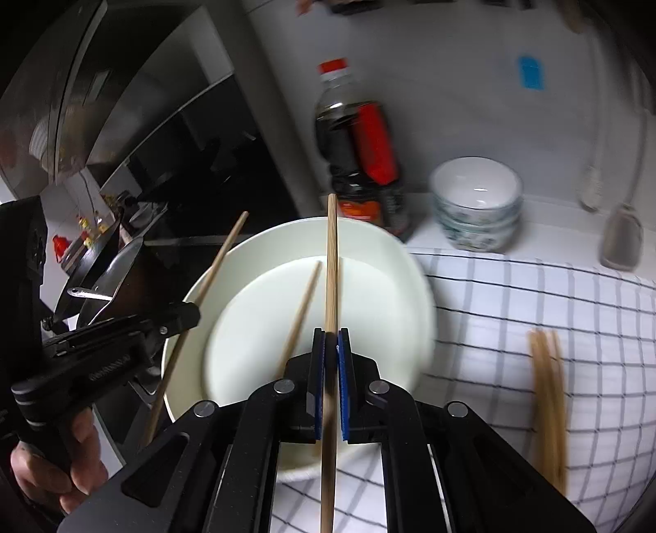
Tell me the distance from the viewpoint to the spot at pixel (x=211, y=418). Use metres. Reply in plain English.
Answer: Seen from the camera, the spot at pixel (x=211, y=418) lies at a depth of 0.06 m.
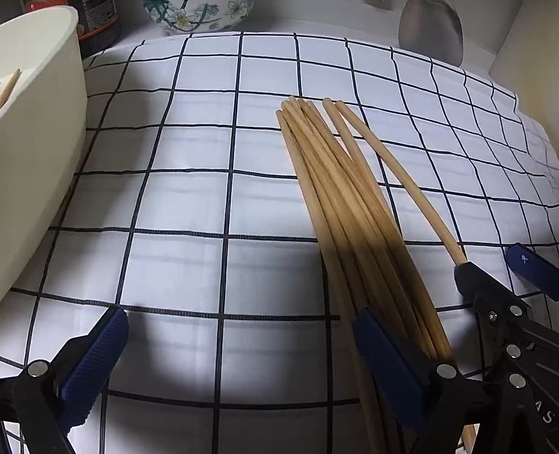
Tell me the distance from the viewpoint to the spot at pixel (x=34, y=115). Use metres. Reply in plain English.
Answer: Seen from the camera, the spot at pixel (x=34, y=115) lies at a depth of 0.08 m.
